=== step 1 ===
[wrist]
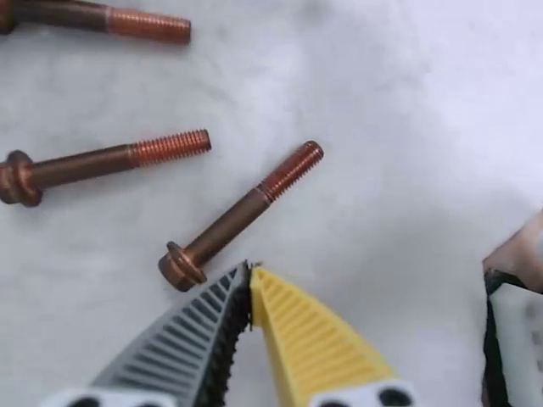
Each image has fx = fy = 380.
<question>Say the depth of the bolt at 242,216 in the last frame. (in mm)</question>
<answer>146 mm</answer>
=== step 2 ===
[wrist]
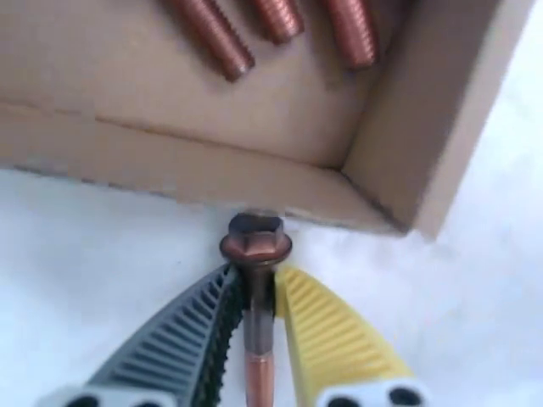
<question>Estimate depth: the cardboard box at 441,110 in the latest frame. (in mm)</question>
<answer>75 mm</answer>
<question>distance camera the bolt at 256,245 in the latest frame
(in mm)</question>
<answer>108 mm</answer>
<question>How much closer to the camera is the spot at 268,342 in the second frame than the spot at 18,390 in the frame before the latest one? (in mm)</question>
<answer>26 mm</answer>
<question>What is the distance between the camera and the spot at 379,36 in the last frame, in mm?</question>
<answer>99 mm</answer>
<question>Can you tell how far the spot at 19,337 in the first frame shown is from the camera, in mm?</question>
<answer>146 mm</answer>
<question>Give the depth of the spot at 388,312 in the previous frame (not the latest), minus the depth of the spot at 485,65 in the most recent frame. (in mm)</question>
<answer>88 mm</answer>
